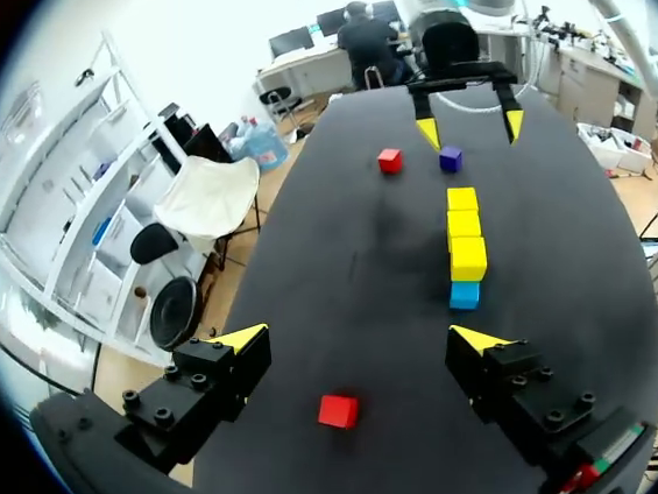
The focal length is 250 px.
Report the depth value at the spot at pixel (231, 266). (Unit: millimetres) Somewhere near 1550 mm.
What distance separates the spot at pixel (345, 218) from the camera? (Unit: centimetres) 38.3 cm.
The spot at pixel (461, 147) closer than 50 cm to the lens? Yes
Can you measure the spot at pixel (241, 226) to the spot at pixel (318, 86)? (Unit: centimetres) Looks like 243.8 cm.
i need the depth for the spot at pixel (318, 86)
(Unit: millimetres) 2880 mm.
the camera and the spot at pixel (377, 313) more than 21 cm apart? Yes
